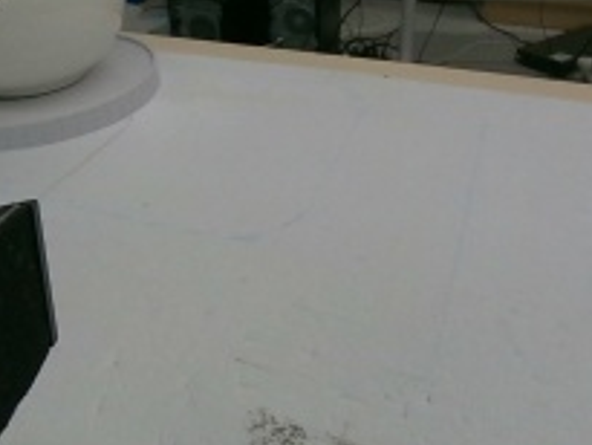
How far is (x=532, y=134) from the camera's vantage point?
357 mm

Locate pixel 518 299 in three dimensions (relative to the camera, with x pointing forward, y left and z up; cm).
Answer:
(24.5, -8.5, -2.9)

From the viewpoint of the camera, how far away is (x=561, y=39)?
2168 millimetres

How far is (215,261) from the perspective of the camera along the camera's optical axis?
0.27 meters

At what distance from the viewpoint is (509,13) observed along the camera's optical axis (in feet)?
8.19

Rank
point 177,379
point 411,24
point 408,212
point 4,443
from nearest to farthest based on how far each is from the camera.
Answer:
point 4,443 < point 177,379 < point 408,212 < point 411,24

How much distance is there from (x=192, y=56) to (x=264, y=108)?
0.11 meters

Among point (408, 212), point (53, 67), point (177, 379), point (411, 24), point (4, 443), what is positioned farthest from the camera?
point (411, 24)

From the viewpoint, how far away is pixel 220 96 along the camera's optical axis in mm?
406

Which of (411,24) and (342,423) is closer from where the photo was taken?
(342,423)

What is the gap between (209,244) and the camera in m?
0.28

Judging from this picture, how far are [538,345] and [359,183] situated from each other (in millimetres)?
122

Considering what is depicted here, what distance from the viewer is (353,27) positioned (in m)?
2.45

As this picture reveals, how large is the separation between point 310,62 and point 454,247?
0.804 ft

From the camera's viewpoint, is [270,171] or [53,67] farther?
[53,67]

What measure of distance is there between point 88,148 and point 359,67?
0.690 feet

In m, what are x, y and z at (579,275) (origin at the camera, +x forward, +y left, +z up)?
(0.257, -0.114, -0.021)

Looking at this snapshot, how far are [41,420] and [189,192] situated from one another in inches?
5.44

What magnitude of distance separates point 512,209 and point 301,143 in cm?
12.0

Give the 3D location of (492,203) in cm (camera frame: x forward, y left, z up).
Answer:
(30.0, -9.3, 0.9)

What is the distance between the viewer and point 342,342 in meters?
0.23

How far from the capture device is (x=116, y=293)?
9.85 inches

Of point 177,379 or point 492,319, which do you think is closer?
point 177,379
